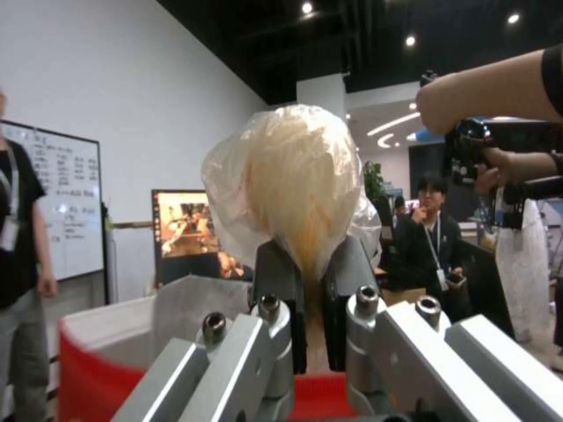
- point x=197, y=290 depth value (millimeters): 362
